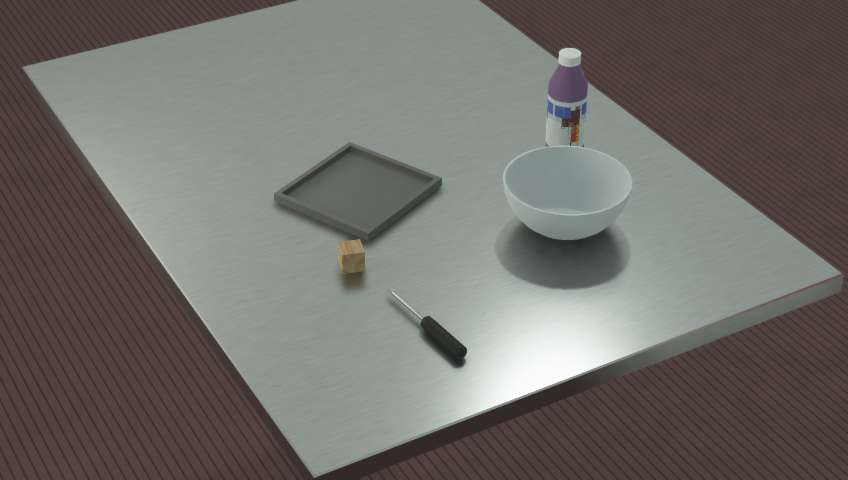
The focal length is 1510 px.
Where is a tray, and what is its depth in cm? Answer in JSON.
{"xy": [358, 190], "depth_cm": 203.5}
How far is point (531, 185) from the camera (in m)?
2.001
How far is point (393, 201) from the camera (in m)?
2.013
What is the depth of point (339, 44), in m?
2.385
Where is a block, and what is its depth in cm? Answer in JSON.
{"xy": [351, 256], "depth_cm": 187.2}
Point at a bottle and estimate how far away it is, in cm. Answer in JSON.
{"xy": [567, 102], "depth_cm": 205.0}
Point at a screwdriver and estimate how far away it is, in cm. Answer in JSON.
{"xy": [435, 330], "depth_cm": 176.6}
